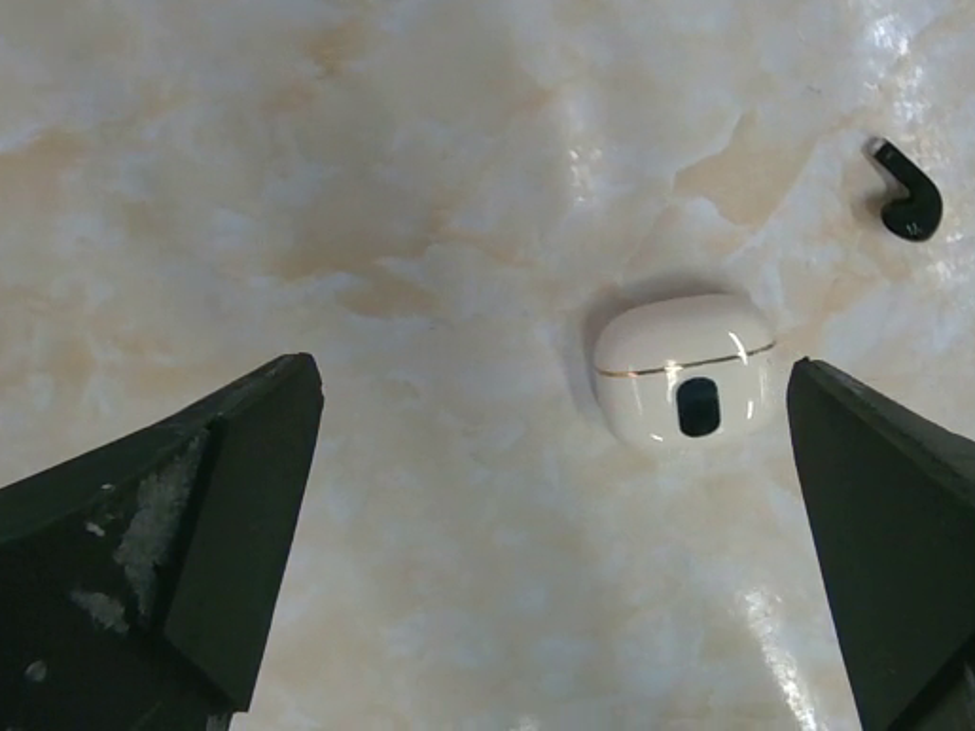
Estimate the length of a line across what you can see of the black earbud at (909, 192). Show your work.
True span ≈ 2.4 cm
Endpoints: (905, 158), (915, 241)
Span in the image = sqrt((915 - 905)^2 + (241 - 158)^2) = 84 px
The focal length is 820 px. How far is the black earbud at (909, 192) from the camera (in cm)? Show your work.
Distance = focal length * true span / span in the image = 820 * 2.4 / 84 = 23.4 cm
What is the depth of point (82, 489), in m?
0.086
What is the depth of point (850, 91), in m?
0.239
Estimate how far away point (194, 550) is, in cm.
10.0
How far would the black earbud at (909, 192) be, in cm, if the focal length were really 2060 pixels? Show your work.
Distance = focal length * true span / span in the image = 2060 * 2.4 / 84 = 58.9 cm
